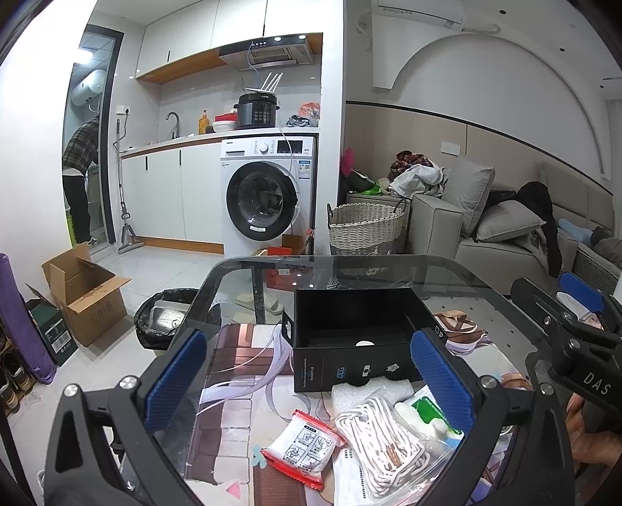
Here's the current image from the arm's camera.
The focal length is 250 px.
Of the grey sofa at x=502, y=241 and the red-edged sachet at x=303, y=448, the one with the larger depth is the grey sofa.
The distance between the lens and the washing machine at x=267, y=201 is 1.499m.
The distance from the camera to pixel x=238, y=210 is 1.475m.
Measured from the camera, the closer of pixel x=301, y=159 and pixel x=413, y=300 is pixel x=413, y=300.
The Euclidean distance from the grey sofa at x=502, y=241 to the wicker basket at x=365, y=229 measures 0.913m.
